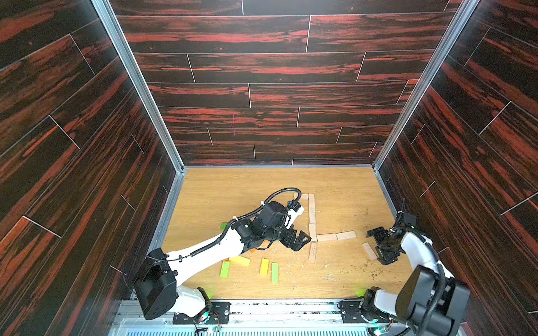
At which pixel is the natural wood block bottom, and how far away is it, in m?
(313, 252), 0.883 m
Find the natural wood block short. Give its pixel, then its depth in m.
(322, 237), 0.910 m
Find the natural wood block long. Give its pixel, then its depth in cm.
(311, 196), 106.6 cm
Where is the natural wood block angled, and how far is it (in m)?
(346, 235), 0.957 m
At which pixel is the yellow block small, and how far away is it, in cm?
(264, 270), 83.7 cm
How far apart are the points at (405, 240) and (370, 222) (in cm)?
39.9
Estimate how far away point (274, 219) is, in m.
0.592
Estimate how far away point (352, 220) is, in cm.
100.5
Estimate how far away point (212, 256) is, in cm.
48.1
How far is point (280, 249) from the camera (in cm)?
90.8
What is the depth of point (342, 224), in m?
0.976
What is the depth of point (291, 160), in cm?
122.4
